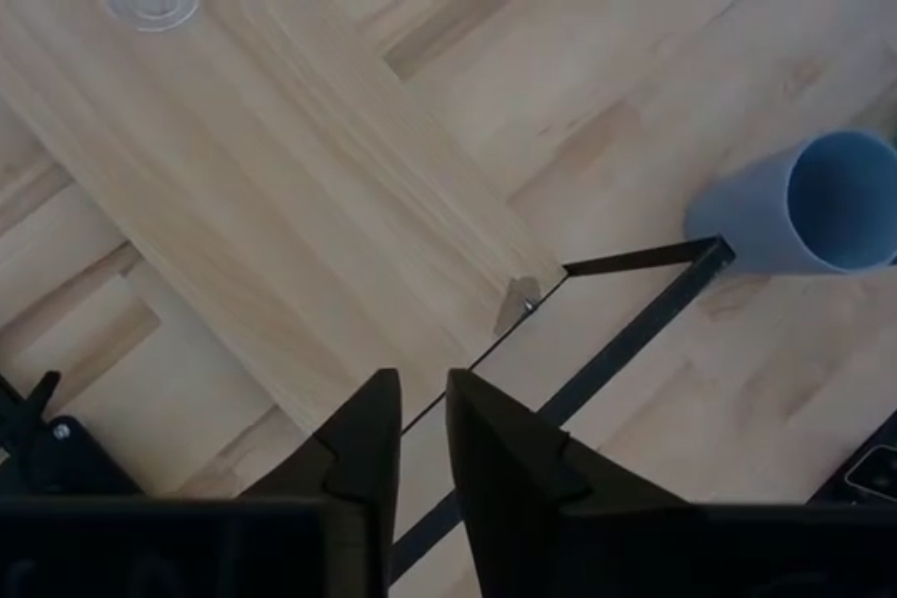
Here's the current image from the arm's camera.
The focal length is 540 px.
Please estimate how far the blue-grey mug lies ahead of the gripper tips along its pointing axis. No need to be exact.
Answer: 29 cm
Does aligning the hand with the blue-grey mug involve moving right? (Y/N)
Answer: Y
